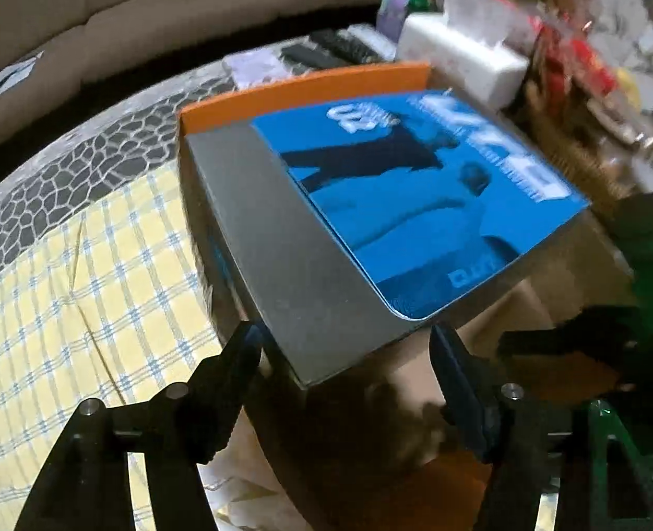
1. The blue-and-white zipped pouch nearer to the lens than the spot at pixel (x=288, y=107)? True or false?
no blue-and-white zipped pouch in this image
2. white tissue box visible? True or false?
true
